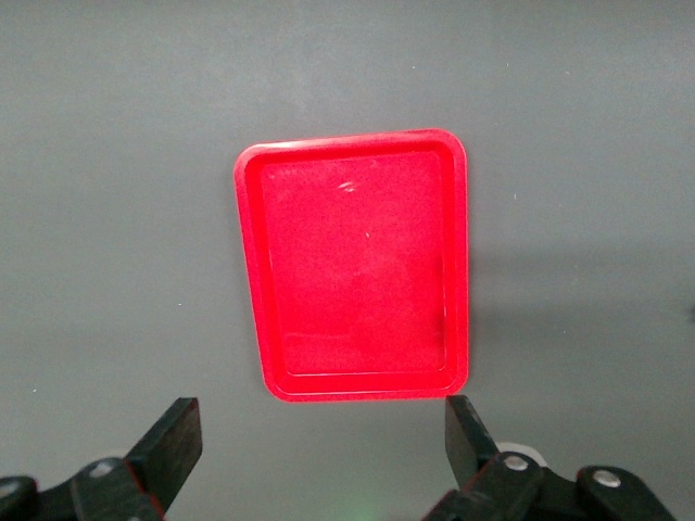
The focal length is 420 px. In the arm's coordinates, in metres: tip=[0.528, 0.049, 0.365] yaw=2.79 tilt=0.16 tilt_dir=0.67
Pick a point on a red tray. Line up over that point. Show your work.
Red tray: at (356, 265)
Where the gripper would land: (367, 248)
Offset right in the picture ≈ -0.014 m
Offset up in the picture ≈ -0.022 m
Picture right, in the arm's axes = (cos(yaw), sin(yaw)) = (cos(2.79), sin(2.79)) = (-0.939, 0.344)
Picture up, in the arm's axes = (-sin(yaw), cos(yaw)) = (-0.344, -0.939)
Move = offset right · picture right + offset up · picture up = -0.014 · (-0.939, 0.344) + (-0.022) · (-0.344, -0.939) = (0.021, 0.016) m
Goal = tip + move = (0.528, 0.049) + (0.021, 0.016) = (0.549, 0.065) m
Distance to move = √(0.021² + 0.016²) = 0.026 m
Already lined up (within 0.02 m)? 0.026 ≥ 0.02, so no
